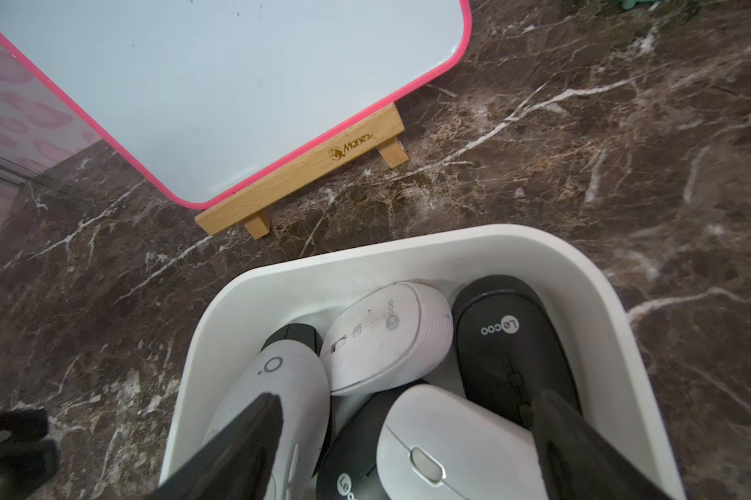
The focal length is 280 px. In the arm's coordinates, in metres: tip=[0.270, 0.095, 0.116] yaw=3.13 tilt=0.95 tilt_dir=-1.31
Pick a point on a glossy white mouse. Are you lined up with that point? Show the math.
Glossy white mouse: at (386, 340)
Spot straight below the gripper: (460, 401)
Offset right in the picture: about -0.028 m
Offset up in the picture: about 0.029 m
Picture right, in the arm's axes = (cos(yaw), sin(yaw)) = (cos(3.13), sin(3.13)) = (-1.000, 0.012)
Picture up, in the arm's axes = (-sin(yaw), cos(yaw)) = (-0.012, -1.000)
Move = offset right * picture right + offset up * picture up = -0.028 * (-1.000, 0.012) + 0.029 * (-0.012, -1.000) = (0.028, -0.029) m
Target = tip + move = (0.270, 0.095) + (0.028, -0.029) = (0.298, 0.066) m
Distance to move = sqrt(0.028^2 + (-0.029)^2) = 0.040 m
Lined up (within 0.02 m)? 0.040 >= 0.02, so no
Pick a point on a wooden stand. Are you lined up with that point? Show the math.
Wooden stand: at (375, 132)
Spot straight below the gripper: (460, 401)
Offset right in the picture: about -0.039 m
Offset up in the picture: about 0.172 m
Picture right, in the arm's axes = (cos(yaw), sin(yaw)) = (cos(3.13), sin(3.13)) = (-1.000, 0.012)
Picture up, in the arm's axes = (-sin(yaw), cos(yaw)) = (-0.012, -1.000)
Move = offset right * picture right + offset up * picture up = -0.039 * (-1.000, 0.012) + 0.172 * (-0.012, -1.000) = (0.037, -0.172) m
Target = tip + move = (0.270, 0.095) + (0.037, -0.172) = (0.307, -0.077) m
Distance to move = sqrt(0.037^2 + (-0.172)^2) = 0.176 m
Lined up (within 0.02 m)? 0.176 >= 0.02, so no
